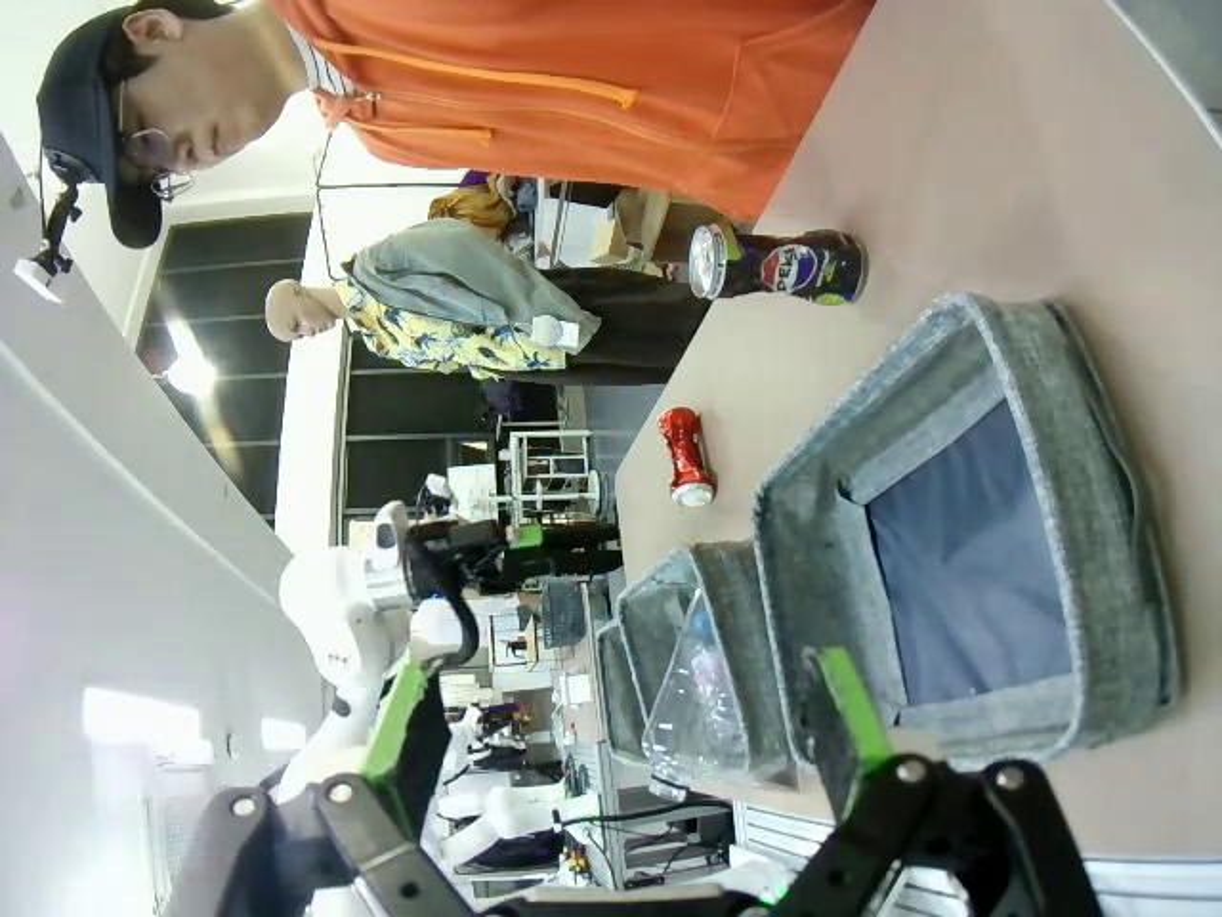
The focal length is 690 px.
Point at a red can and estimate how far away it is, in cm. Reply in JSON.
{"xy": [694, 488], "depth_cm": 83.5}
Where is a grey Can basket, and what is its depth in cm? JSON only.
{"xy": [1114, 635], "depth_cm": 22.8}
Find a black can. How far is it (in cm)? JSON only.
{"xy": [816, 266], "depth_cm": 49.4}
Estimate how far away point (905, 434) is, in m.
0.44
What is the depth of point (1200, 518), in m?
0.23
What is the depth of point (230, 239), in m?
4.74
